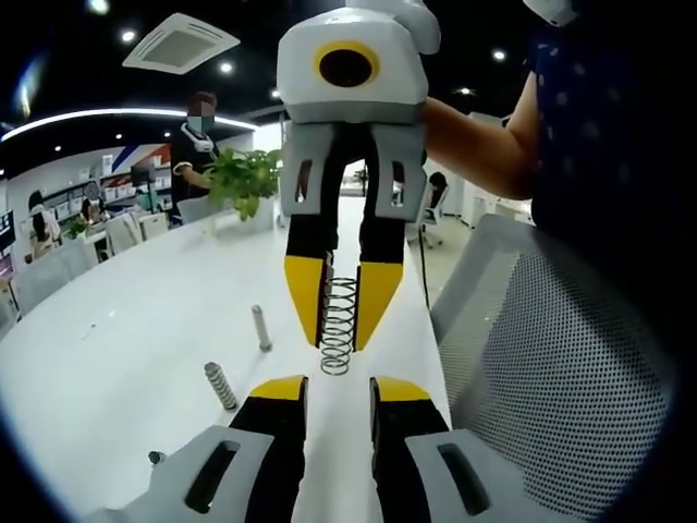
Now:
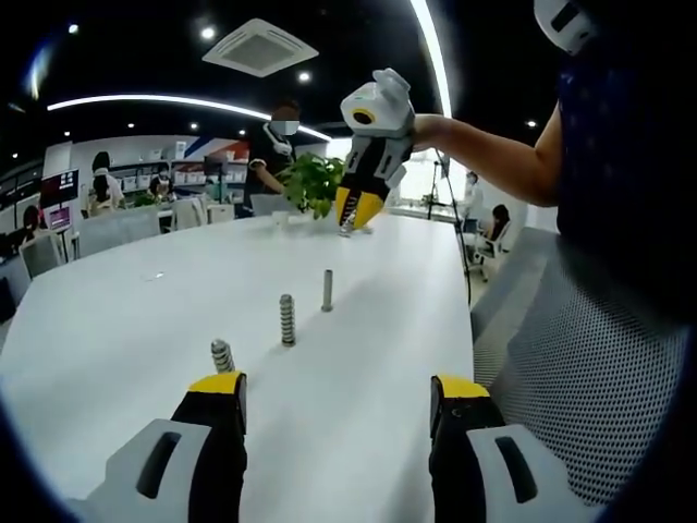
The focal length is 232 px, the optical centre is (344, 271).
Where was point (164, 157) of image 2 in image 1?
[93, 175]
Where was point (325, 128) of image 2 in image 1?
[251, 117]
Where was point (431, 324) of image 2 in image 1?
[390, 341]
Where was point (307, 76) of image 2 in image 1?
[229, 66]
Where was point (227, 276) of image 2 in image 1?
[156, 317]
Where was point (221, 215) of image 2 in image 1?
[154, 226]
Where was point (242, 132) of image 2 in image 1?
[167, 134]
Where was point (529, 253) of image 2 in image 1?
[497, 245]
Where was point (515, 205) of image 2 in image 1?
[451, 170]
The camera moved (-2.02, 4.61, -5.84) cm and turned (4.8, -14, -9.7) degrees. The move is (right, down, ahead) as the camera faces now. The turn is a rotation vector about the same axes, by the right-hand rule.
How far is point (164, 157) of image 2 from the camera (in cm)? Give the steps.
In image 1: (93, 175)
Lens distortion: too large to triangulate
Depth ≈ 336.3 cm
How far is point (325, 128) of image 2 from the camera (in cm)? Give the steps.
In image 1: (251, 117)
Lens distortion: too large to triangulate
Depth ≈ 465.1 cm
